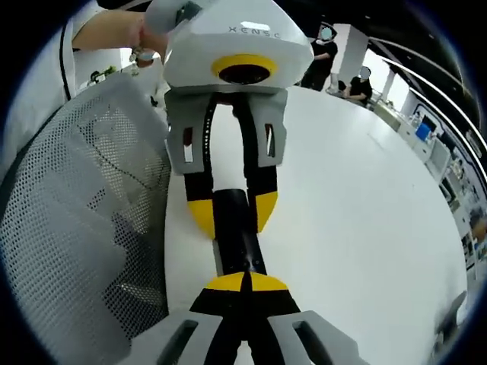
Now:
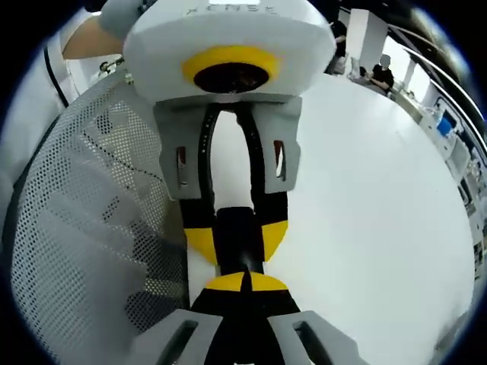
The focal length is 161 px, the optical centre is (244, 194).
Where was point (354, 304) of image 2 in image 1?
[334, 287]
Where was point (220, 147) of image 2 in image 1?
hidden
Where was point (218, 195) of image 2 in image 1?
hidden
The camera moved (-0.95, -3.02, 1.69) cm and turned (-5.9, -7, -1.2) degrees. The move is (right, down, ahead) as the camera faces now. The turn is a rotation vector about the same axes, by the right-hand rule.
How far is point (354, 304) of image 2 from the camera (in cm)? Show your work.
In image 1: (334, 287)
Lens distortion: too large to triangulate
Depth by eye ≈ 11.2 cm
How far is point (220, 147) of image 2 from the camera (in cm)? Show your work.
In image 1: hidden, so can't triangulate
Depth by eye ≈ 22.5 cm
